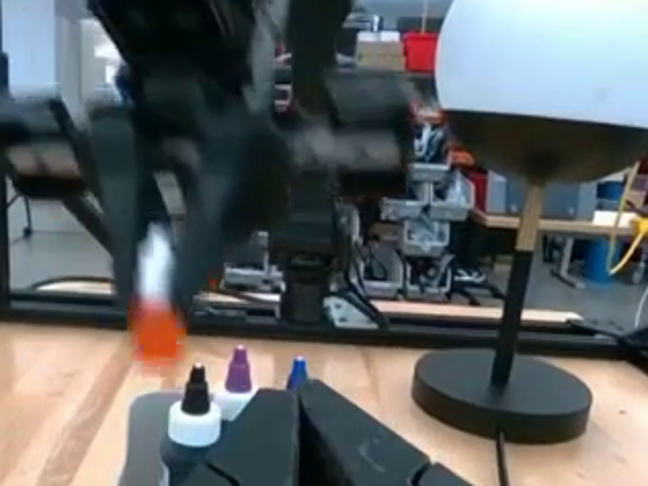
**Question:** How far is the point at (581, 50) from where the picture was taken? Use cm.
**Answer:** Somewhere near 49.6 centimetres.

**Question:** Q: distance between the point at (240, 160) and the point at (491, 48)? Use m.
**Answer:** Best guess: 0.330 metres.

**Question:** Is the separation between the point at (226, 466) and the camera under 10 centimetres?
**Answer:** yes

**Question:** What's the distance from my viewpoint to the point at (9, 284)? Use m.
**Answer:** Its depth is about 0.726 metres.

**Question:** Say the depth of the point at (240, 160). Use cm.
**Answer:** 25.2 centimetres from the camera.

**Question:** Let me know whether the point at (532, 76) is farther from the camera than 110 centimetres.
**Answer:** no

